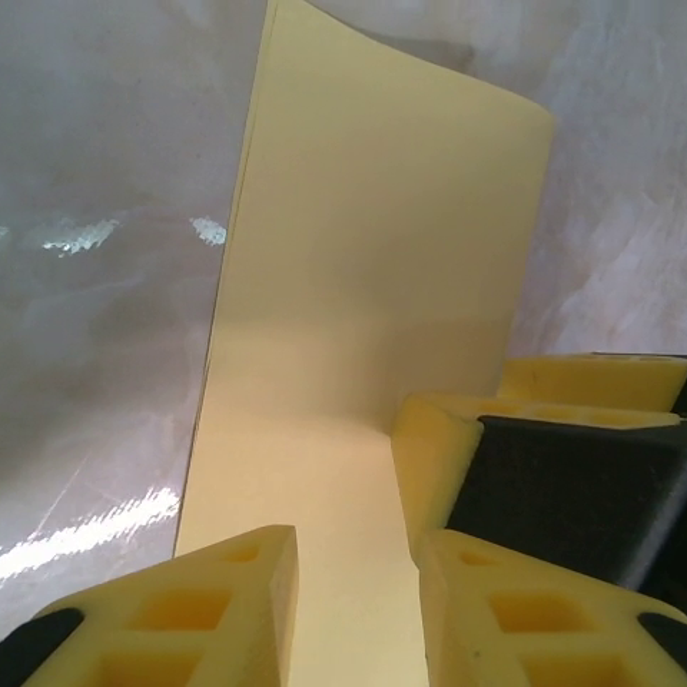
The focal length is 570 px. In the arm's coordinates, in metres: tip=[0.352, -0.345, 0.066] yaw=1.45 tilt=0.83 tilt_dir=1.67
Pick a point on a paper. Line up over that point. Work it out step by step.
Paper: at (367, 286)
Spot straight below the gripper: (199, 456)
Offset right in the image ≈ 0.051 m
Offset up in the image ≈ 0.032 m
Image right, in the arm's axes = (cos(yaw), sin(yaw)) = (cos(1.45), sin(1.45)) = (0.121, 0.993)
Image up, in the arm's axes = (-sin(yaw), cos(yaw)) = (-0.993, 0.121)
Move = offset right × image right + offset up × image up = 0.051 × (0.121, 0.993) + 0.032 × (-0.993, 0.121) = (-0.026, 0.055) m
Goal = tip + move = (0.352, -0.345) + (-0.026, 0.055) = (0.326, -0.290) m
Distance to move = √((-0.026)² + 0.055²) = 0.061 m
Lined up to begin with (within 0.02 m)? 0.061 ≥ 0.02, so no
